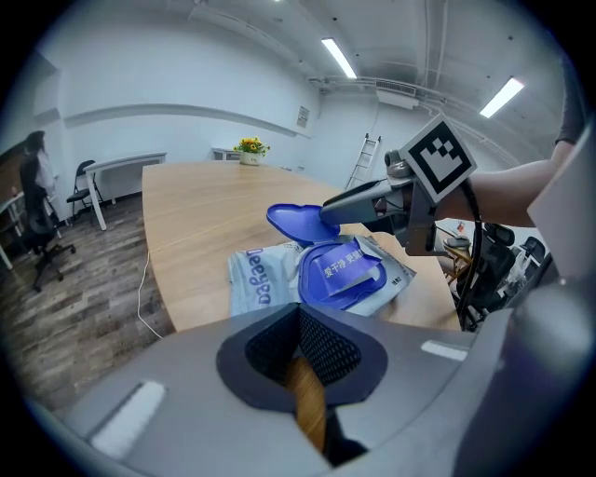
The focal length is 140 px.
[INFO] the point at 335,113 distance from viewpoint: 325.9 centimetres
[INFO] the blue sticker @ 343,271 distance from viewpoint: 12.1 centimetres
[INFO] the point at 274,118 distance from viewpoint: 273.0 centimetres
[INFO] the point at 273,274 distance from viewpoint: 11.4 centimetres
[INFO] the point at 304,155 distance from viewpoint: 415.4 centimetres
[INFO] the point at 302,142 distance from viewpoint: 377.4 centimetres
